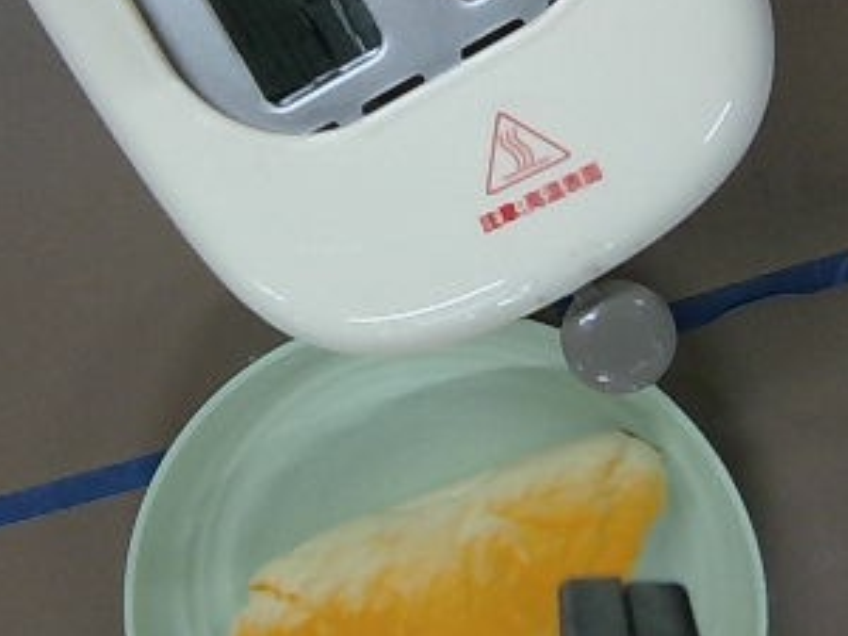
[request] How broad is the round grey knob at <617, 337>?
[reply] roughly 2.2 centimeters
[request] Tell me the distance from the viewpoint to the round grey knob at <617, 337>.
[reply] roughly 26.9 centimeters
